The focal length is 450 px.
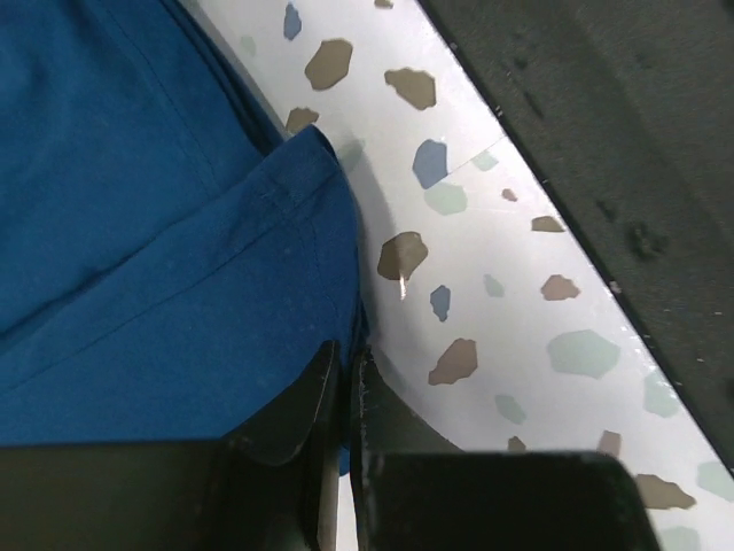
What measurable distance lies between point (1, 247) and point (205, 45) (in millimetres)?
119

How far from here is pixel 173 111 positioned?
0.16 meters

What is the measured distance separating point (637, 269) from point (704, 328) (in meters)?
0.03

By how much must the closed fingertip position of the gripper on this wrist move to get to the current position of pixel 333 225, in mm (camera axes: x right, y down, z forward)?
(-6, -42, 2)

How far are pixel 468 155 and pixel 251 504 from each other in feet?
0.42

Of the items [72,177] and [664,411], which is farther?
[72,177]

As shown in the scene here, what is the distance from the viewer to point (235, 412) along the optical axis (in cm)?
16.7

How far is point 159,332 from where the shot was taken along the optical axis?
0.17 metres

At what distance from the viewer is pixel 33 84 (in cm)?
16.9

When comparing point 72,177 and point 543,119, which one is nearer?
point 543,119

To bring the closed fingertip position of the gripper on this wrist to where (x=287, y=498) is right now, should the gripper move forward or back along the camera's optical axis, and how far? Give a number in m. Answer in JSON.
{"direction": "back", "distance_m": 0.100}

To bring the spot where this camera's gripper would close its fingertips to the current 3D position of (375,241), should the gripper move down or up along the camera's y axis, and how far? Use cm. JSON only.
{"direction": "up", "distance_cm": 3.7}

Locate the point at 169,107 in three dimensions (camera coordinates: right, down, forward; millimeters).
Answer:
(-74, -61, 159)

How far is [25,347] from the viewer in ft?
0.59

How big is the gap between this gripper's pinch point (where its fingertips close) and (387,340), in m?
0.02

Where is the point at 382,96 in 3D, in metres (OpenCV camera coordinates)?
(0.003, -0.061, 0.150)

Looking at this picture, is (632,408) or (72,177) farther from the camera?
(72,177)

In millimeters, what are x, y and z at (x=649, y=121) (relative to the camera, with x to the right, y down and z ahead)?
(80, -46, 129)

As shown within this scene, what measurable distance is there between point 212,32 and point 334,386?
0.14m

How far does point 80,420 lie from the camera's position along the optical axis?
7.12 inches

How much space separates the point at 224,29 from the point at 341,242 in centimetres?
9.1

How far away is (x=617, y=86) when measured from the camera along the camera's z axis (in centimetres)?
13.0

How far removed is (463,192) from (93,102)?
140 millimetres

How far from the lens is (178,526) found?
0.03 metres

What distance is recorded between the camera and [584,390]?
0.14 meters
